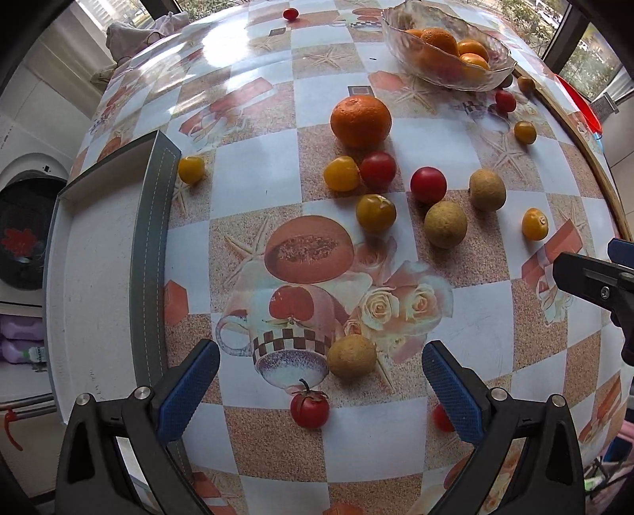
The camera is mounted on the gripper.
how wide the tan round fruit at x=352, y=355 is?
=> 0.026 meters
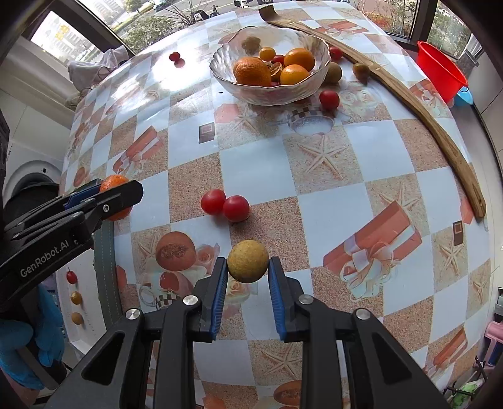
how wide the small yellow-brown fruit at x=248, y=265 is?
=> 0.025 meters
